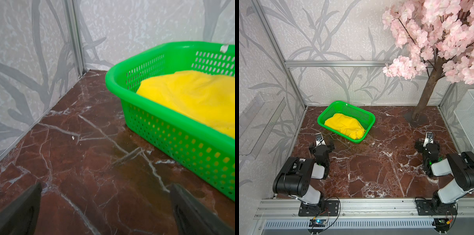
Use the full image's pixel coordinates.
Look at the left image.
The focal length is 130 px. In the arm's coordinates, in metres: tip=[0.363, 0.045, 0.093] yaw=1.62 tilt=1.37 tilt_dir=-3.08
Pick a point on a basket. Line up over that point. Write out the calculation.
Basket: at (202, 155)
Spot straight below the gripper: (109, 227)
Gap right in the picture ≈ 0.108 m
Gap up in the picture ≈ 0.048 m
Picture right, in the arm's axes = (cos(yaw), sin(yaw)) = (cos(1.62), sin(1.62)) = (-0.049, 0.999)
Picture up, in the arm's axes = (-sin(yaw), cos(yaw)) = (-0.999, -0.049)
Move = gap right × picture right + gap up × picture up = 0.108 × (-0.049, 0.999) + 0.048 × (-0.999, -0.049) = (-0.053, 0.106) m
Target = tip + move = (0.363, 0.045) + (-0.053, 0.106) = (0.310, 0.151) m
Length of the move = √((-0.053)² + 0.106²) = 0.119 m
Lined up before the move (within 0.02 m)? 0.119 ≥ 0.02, so no
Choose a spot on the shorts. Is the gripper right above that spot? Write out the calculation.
Shorts: at (222, 102)
Spot straight below the gripper: (109, 227)
Gap right in the picture ≈ 0.145 m
Gap up in the picture ≈ 0.093 m
Picture right, in the arm's axes = (cos(yaw), sin(yaw)) = (cos(1.62), sin(1.62)) = (-0.049, 0.999)
Picture up, in the arm's axes = (-sin(yaw), cos(yaw)) = (-0.999, -0.049)
Move = gap right × picture right + gap up × picture up = 0.145 × (-0.049, 0.999) + 0.093 × (-0.999, -0.049) = (-0.100, 0.140) m
Target = tip + move = (0.363, 0.045) + (-0.100, 0.140) = (0.263, 0.185) m
Length of the move = √((-0.100)² + 0.140²) = 0.172 m
Lined up (within 0.02 m)? 0.172 ≥ 0.02, so no
